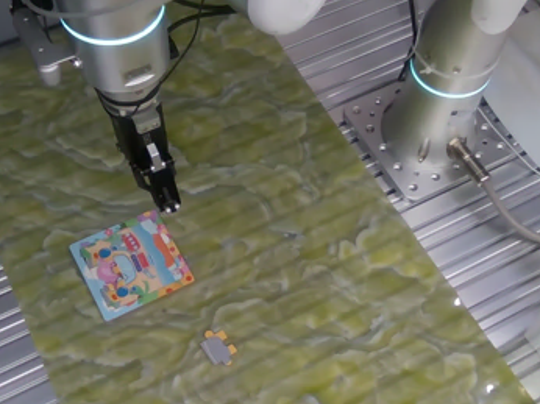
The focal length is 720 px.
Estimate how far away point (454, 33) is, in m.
0.983
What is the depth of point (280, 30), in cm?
65.2
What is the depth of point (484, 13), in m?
0.930
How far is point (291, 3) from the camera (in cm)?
62.7
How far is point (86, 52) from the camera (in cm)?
69.7
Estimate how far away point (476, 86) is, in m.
1.072
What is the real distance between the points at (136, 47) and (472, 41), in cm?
50.5
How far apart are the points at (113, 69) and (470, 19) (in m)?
0.502
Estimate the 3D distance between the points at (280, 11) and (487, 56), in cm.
49.6
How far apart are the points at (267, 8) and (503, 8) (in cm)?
44.5
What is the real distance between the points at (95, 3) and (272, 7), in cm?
15.6
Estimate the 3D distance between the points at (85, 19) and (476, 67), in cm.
60.0
